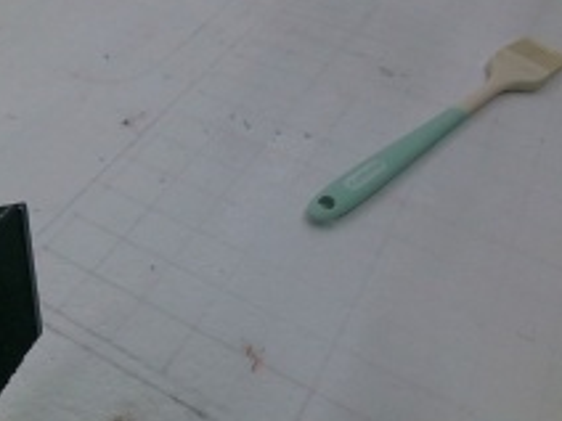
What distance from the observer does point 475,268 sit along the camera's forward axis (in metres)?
0.238

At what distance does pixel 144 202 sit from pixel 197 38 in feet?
0.428

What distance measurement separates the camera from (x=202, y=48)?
0.325 m

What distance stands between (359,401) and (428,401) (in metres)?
0.024

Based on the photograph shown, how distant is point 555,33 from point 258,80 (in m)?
0.199

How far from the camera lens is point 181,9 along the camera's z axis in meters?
0.352

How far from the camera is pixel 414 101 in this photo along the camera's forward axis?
30.8cm

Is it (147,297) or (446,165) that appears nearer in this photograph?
(147,297)

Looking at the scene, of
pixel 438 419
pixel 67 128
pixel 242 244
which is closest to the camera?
pixel 438 419

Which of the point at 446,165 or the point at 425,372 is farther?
the point at 446,165

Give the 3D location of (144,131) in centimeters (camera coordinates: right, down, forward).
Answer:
(-6.7, -3.9, 27.7)

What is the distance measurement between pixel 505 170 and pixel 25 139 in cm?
22.9

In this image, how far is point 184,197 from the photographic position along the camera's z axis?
0.251 meters

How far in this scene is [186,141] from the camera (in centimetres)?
27.4

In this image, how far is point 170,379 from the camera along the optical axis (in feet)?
0.643

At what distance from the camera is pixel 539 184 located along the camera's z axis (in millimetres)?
274

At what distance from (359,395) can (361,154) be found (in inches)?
4.76

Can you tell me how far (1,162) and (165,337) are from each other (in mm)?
120

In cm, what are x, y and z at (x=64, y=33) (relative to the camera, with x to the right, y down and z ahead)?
(-12.6, -10.3, 32.5)

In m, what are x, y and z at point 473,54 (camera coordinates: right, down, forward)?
(0.113, -0.093, 0.343)

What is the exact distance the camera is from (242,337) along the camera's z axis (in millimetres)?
209

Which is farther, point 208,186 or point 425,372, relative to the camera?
point 208,186

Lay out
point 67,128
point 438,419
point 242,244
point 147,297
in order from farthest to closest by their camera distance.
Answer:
1. point 67,128
2. point 242,244
3. point 147,297
4. point 438,419
